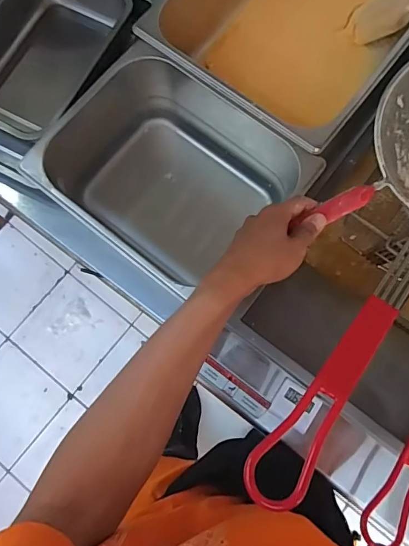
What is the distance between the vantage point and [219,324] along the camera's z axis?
40.0cm

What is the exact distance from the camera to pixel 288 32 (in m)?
0.794

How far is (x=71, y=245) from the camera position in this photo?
1.569 m

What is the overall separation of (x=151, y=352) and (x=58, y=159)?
0.365 metres

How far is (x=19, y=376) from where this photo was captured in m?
1.511

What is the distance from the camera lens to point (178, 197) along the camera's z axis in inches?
28.29

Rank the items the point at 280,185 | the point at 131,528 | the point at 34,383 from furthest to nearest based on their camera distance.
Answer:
the point at 34,383, the point at 280,185, the point at 131,528

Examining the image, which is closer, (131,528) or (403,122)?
(131,528)

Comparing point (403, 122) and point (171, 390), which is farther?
point (403, 122)

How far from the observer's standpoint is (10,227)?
159.5 cm

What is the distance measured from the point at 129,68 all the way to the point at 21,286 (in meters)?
1.138

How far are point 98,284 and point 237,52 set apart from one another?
1.003 metres

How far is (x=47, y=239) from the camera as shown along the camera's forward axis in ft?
5.210

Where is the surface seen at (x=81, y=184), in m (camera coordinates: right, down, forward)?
(-0.191, -0.137, 0.687)

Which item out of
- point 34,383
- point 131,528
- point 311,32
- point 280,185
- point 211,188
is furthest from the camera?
point 34,383

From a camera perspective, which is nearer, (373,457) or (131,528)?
(131,528)

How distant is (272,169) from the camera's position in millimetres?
639

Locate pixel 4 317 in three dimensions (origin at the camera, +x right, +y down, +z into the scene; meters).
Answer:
(-0.699, 0.154, 1.542)

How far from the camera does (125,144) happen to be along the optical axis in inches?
27.88

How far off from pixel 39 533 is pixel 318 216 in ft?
1.225

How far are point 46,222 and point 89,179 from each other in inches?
38.17

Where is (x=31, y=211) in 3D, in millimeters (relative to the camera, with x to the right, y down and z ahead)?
(-622, -219, 1585)

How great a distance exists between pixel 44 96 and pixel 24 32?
0.349 ft
